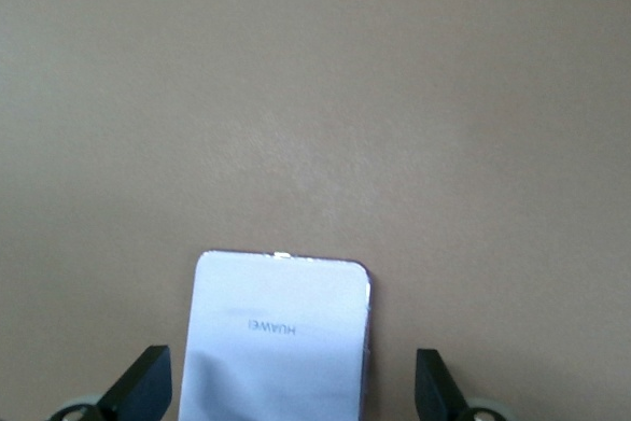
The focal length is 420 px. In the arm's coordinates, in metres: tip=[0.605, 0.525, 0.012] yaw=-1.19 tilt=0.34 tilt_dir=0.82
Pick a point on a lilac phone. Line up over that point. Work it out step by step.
Lilac phone: at (274, 358)
Where the gripper would land: (301, 355)
Error right in the picture ~ -0.011 m
Error up in the picture ~ -0.001 m
Picture right, in the arm's axes = (cos(yaw), sin(yaw)) = (cos(-1.19), sin(-1.19)) = (0.372, -0.928)
Picture up, in the arm's axes = (-sin(yaw), cos(yaw)) = (0.928, 0.372)
Move = error right * picture right + error up * picture up = -0.011 * (0.372, -0.928) + (-0.001) * (0.928, 0.372) = (-0.005, 0.010) m
Goal = tip + move = (0.605, 0.525) + (-0.005, 0.010) = (0.600, 0.535) m
Distance to move = sqrt((-0.005)**2 + 0.010**2) = 0.011 m
Lined up before moving (within 0.02 m)? 0.011 < 0.02, so yes
